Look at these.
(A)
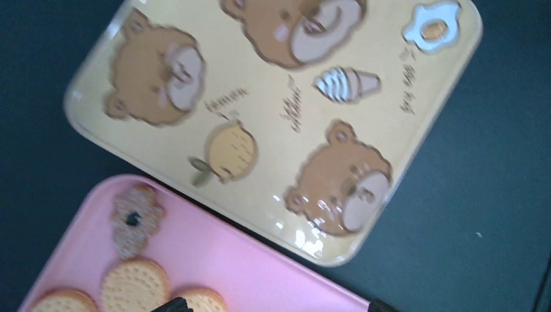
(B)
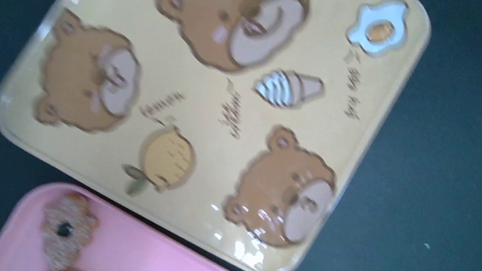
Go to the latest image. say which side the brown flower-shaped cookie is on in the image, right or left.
Left

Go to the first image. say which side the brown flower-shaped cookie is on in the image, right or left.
Left

